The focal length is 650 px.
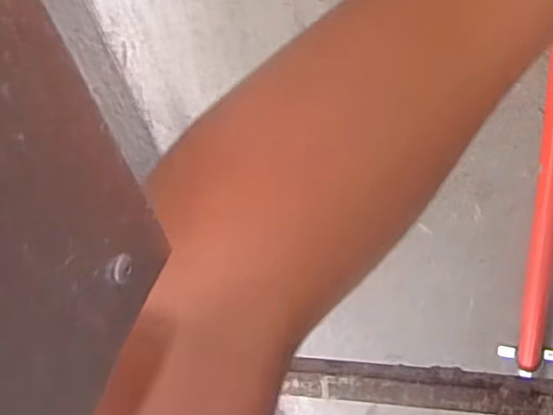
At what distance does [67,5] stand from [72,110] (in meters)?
0.383

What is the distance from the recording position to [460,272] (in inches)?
24.81

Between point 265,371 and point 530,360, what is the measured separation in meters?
0.528

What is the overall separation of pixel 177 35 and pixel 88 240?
381 millimetres

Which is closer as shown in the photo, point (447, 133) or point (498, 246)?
point (447, 133)

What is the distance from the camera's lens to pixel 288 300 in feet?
0.792

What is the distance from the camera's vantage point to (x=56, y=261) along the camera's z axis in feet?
0.547

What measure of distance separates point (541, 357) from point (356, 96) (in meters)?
0.584

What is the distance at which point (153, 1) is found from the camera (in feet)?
1.688

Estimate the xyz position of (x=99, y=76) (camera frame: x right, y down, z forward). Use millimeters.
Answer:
(-132, -103, 550)

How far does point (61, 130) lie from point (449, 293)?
1.840 feet

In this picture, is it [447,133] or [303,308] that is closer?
[447,133]

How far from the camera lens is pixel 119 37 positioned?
553mm

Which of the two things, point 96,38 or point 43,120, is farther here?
point 96,38

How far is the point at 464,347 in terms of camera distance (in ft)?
2.382

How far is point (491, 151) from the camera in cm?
50.1

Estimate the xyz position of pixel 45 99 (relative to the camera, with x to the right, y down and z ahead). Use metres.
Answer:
(-0.049, -0.024, 0.157)

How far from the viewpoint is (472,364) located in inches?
29.10

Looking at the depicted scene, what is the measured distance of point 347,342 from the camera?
0.779 m

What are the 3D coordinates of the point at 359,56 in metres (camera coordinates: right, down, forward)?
(0.028, -0.051, 0.216)

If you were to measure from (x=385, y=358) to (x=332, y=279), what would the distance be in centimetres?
57.6

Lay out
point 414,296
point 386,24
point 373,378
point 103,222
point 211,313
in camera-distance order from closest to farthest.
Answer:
1. point 103,222
2. point 386,24
3. point 211,313
4. point 373,378
5. point 414,296

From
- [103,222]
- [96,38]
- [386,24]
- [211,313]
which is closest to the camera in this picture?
[103,222]
